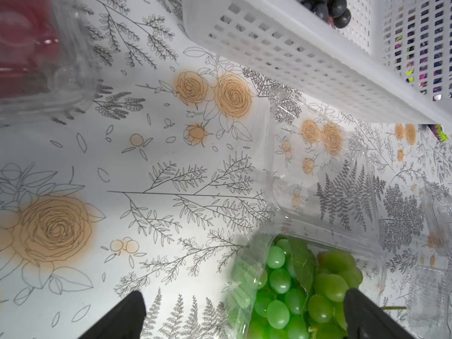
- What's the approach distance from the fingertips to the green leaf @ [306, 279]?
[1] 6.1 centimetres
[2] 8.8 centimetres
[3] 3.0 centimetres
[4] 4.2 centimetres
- 1
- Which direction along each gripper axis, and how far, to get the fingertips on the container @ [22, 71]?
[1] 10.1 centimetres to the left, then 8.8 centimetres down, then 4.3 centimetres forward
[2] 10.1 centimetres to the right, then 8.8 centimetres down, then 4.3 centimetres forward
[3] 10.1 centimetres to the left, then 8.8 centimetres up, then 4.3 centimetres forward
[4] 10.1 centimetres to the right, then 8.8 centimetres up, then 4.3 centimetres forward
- 3
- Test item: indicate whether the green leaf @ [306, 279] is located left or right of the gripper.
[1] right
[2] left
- 1
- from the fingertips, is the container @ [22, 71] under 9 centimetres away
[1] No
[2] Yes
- 1
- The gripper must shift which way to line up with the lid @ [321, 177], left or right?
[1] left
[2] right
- 2
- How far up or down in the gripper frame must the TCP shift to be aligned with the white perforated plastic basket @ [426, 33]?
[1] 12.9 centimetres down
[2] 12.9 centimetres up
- 2
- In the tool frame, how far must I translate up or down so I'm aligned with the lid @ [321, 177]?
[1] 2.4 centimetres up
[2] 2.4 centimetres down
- 2
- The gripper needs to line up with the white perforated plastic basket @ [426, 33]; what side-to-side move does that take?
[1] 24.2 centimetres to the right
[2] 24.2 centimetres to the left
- 1
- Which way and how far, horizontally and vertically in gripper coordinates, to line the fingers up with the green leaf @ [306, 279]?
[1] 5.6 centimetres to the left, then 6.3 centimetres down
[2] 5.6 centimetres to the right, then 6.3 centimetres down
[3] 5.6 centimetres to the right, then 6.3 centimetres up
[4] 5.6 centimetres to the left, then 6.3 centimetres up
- 2
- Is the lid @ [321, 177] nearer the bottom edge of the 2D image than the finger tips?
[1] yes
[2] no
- 2
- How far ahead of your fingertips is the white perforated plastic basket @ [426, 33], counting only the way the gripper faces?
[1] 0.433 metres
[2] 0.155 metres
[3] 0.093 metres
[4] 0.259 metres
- 4
